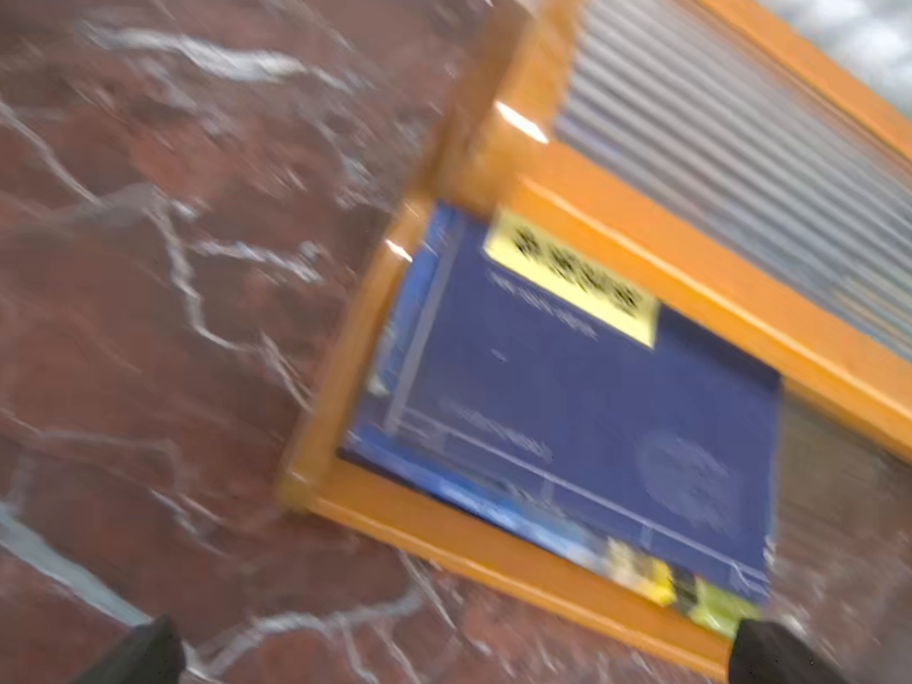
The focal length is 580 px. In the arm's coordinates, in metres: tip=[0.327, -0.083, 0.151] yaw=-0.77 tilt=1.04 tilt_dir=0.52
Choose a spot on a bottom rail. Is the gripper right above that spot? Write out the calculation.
Bottom rail: pixel (525, 553)
Where the gripper would land: (288, 661)
Error right in the image ~ 0.088 m
Error up in the image ~ 0.036 m
Image right, in the arm's axes = (cos(yaw), sin(yaw)) = (cos(-0.77), sin(-0.77)) = (0.718, -0.696)
Image up, in the arm's axes = (-sin(yaw), cos(yaw)) = (0.696, 0.718)
Move = error right * image right + error up * image up = 0.088 * (0.718, -0.696) + 0.036 * (0.696, 0.718) = (0.088, -0.035) m
New position = tip + move = (0.327, -0.083) + (0.088, -0.035) = (0.415, -0.118) m
Distance to move = sqrt(0.088**2 + (-0.035)**2) = 0.095 m
Lined up (within 0.02 m)? 0.095 >= 0.02, so no
